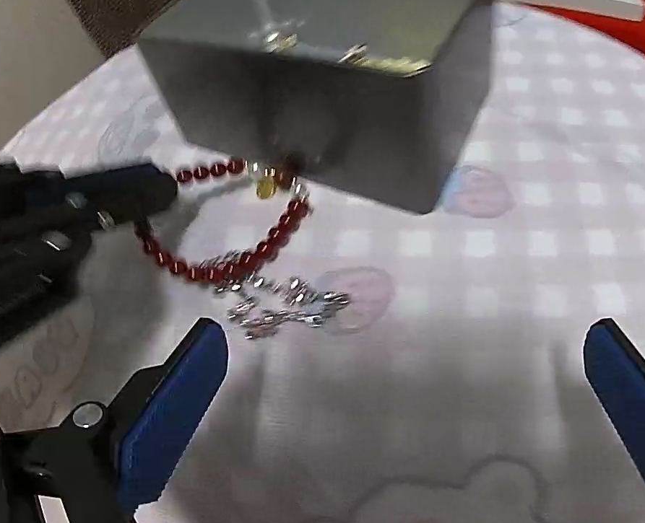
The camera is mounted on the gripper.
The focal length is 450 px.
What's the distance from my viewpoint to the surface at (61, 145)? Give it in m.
Its depth is about 0.260 m.
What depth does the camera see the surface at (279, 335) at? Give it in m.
I'd estimate 0.160 m.
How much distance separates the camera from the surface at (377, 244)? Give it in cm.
Roughly 17.0 cm.
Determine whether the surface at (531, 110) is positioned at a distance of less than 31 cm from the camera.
Yes
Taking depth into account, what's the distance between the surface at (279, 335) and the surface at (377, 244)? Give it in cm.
roughly 5.0 cm
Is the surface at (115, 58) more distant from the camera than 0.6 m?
No
